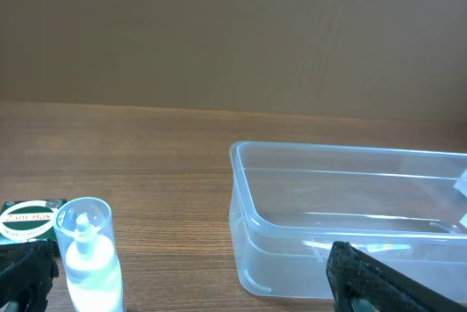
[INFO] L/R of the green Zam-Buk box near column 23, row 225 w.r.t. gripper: Left
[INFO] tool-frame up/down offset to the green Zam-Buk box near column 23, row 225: 11 cm down
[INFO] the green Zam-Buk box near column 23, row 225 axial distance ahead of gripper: 15 cm
